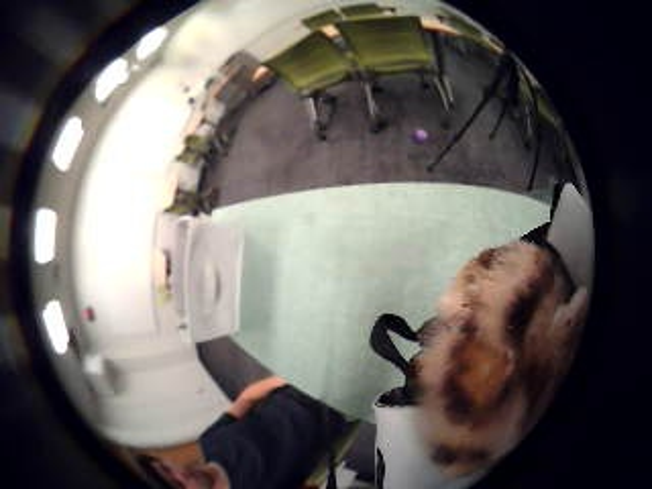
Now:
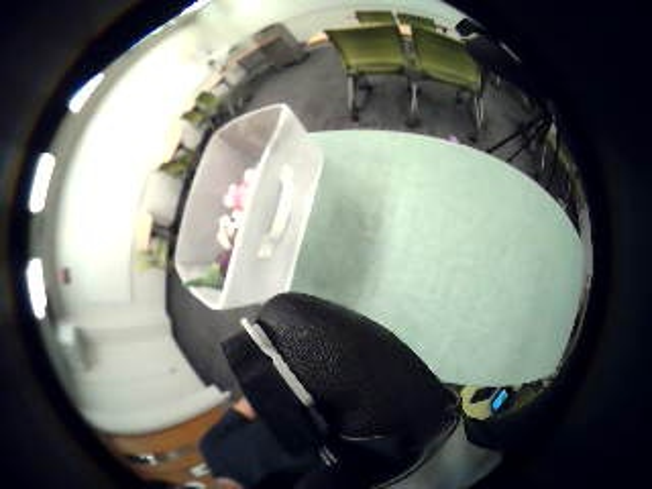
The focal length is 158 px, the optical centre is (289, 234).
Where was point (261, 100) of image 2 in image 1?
[243, 133]
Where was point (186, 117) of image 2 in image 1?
[179, 159]
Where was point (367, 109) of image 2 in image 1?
[333, 123]
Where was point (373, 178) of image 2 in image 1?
[268, 245]
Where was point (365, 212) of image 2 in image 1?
[265, 274]
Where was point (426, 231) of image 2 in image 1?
[303, 290]
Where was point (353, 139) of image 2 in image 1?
[258, 208]
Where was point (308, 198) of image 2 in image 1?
[231, 265]
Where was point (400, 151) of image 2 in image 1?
[286, 217]
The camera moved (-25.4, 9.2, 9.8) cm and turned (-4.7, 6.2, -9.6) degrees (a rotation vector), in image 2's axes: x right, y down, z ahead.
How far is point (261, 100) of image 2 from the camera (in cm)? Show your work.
In image 1: (243, 133)
Lens distortion: too large to triangulate
Estimated depth ≈ 193.9 cm
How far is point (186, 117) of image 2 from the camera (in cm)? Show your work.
In image 1: (179, 159)
Lens distortion: too large to triangulate
Estimated depth ≈ 207.1 cm
